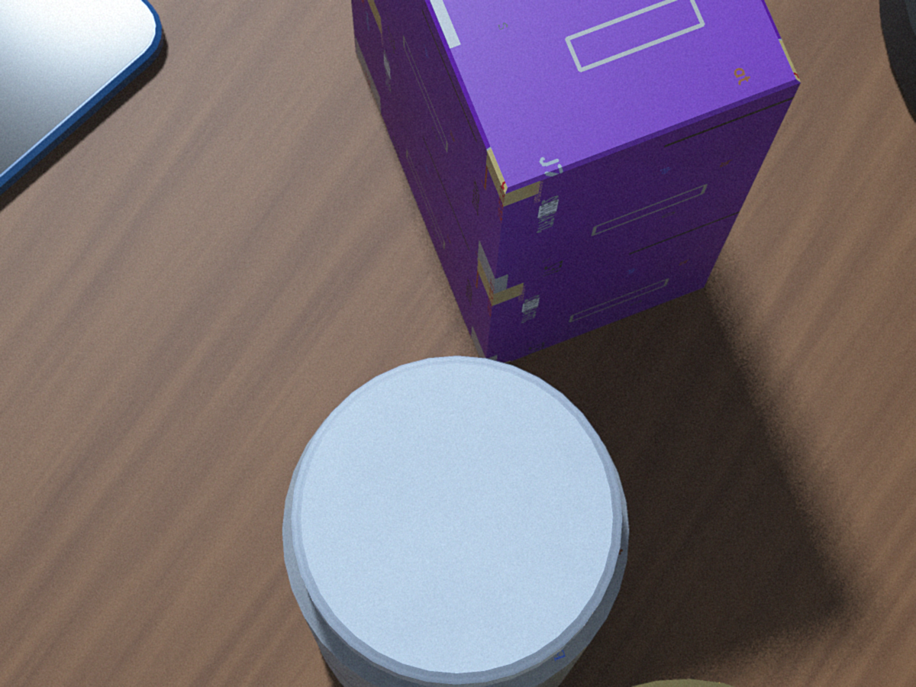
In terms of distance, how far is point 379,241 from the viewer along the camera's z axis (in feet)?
2.001

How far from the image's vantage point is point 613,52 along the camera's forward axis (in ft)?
1.476

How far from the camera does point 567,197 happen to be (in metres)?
0.465

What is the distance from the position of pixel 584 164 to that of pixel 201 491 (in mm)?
187

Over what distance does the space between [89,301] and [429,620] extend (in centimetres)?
18.2

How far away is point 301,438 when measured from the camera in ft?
1.964

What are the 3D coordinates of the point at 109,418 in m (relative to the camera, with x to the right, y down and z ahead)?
(-0.088, 0.019, 0.599)

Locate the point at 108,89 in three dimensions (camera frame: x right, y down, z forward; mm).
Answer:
(-90, -65, 610)

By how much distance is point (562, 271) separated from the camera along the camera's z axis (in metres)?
0.526

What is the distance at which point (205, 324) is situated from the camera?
0.605 metres

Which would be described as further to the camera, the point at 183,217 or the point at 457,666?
the point at 183,217

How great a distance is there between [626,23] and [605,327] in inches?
6.49

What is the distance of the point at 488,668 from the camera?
458 millimetres

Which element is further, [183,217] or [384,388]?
[183,217]

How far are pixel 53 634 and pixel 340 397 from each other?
0.303 ft

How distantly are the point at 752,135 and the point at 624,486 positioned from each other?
5.74 inches

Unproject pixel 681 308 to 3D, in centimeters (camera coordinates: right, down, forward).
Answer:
(5.7, -0.9, 60.7)

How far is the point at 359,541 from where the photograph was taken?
0.463 meters

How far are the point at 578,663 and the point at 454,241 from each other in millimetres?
111

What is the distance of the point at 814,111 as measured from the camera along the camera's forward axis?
0.619 meters

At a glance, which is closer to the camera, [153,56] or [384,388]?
[384,388]
